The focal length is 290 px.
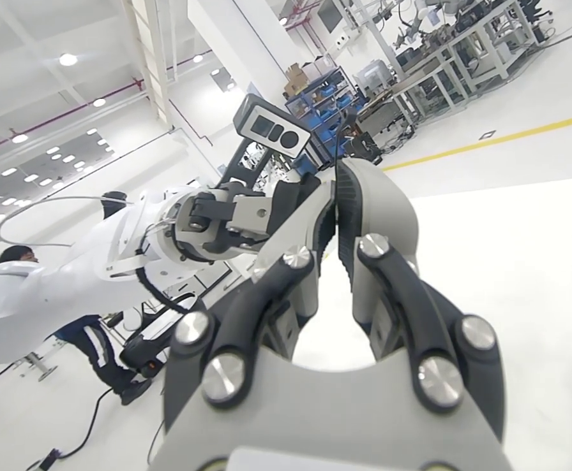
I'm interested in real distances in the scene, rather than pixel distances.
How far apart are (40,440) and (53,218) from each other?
4.394m

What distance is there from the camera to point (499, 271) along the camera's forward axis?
34.4 centimetres

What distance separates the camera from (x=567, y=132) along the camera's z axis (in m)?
1.411

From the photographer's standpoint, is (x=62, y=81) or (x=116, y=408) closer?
(x=116, y=408)

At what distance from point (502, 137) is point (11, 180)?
322.19 inches

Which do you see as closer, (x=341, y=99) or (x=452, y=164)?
(x=452, y=164)

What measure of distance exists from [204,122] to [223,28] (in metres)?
2.688

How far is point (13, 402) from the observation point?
16.471 feet

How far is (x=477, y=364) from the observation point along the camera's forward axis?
62mm

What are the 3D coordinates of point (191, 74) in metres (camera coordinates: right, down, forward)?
(-2.108, -3.665, 6.262)

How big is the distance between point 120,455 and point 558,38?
220.81 inches

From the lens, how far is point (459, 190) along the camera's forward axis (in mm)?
1799

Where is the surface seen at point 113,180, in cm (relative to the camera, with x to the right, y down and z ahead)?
(-359.8, -128.3, 670.5)

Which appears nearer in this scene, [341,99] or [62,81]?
[341,99]

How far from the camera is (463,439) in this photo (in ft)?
0.179

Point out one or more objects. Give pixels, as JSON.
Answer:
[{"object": "zip tie", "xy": [338, 146]}]

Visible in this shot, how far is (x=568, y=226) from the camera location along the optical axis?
0.310m

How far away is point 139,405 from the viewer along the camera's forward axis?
2660 millimetres
